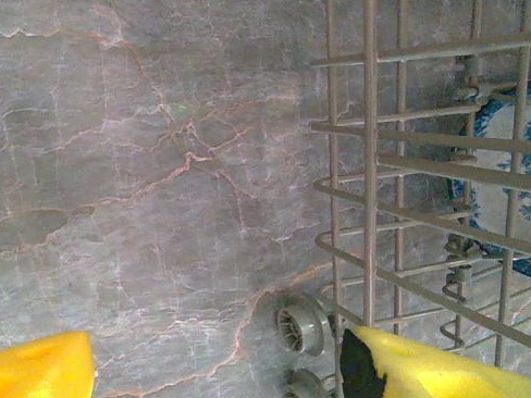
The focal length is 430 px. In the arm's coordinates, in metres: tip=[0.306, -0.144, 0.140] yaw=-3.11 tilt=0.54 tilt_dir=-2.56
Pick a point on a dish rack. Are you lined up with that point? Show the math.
Dish rack: at (310, 321)
Spot straight below the gripper: (97, 223)
Gap right in the image ≈ 0.110 m
Gap up in the image ≈ -0.067 m
Image right, in the arm's axes = (cos(yaw), sin(yaw)) = (cos(-3.11), sin(-3.11)) = (-1.000, -0.032)
Image up, in the arm's axes = (-sin(yaw), cos(yaw)) = (0.032, -1.000)
Move = gap right × image right + gap up × image up = 0.110 × (-1.000, -0.032) + (-0.067) × (0.032, -1.000) = (-0.112, 0.063) m
Target = tip + move = (0.306, -0.144) + (-0.112, 0.063) = (0.194, -0.081) m
Length of the move = √((-0.112)² + 0.063²) = 0.129 m
Lined up (within 0.02 m)? 0.129 ≥ 0.02, so no
